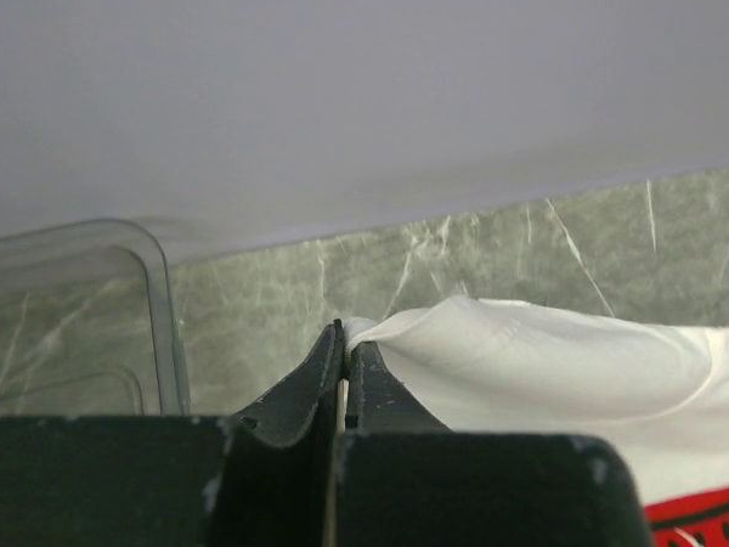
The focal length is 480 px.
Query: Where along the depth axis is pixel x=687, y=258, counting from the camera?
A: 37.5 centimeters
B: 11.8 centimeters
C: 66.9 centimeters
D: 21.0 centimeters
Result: A
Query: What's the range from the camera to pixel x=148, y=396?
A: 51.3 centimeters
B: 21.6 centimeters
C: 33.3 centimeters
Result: C
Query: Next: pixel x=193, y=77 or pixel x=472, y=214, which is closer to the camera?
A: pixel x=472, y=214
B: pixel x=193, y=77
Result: B
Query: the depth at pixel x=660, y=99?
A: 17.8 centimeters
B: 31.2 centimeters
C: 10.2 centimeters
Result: B
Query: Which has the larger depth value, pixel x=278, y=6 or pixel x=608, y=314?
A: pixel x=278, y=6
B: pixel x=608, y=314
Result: B
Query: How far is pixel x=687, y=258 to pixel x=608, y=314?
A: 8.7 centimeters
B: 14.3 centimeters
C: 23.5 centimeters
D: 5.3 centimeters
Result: A
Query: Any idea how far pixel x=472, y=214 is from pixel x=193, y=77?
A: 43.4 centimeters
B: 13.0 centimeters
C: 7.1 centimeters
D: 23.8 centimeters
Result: D
